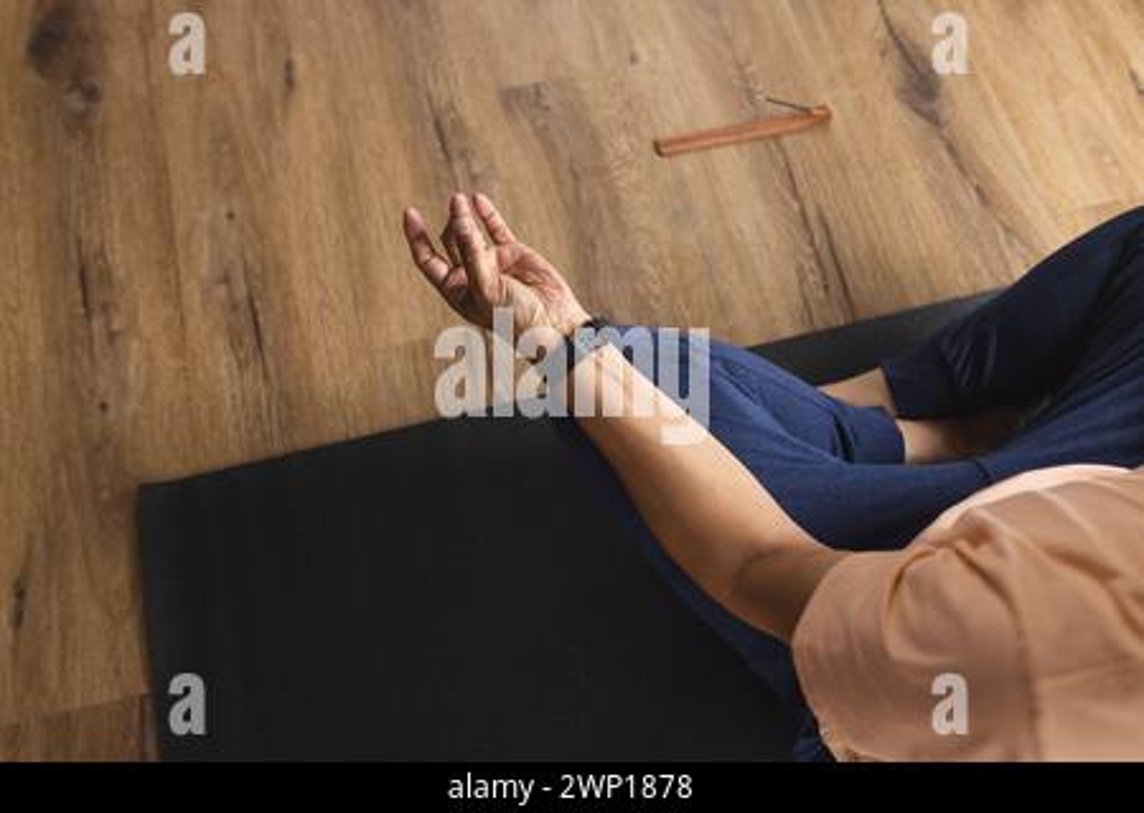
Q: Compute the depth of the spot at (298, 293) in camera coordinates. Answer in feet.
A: The spot at (298, 293) sits about 6.7 ft away.
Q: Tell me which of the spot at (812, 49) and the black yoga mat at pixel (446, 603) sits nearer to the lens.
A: The black yoga mat at pixel (446, 603) is closer.
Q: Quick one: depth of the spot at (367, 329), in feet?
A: Close to 6.6 ft.
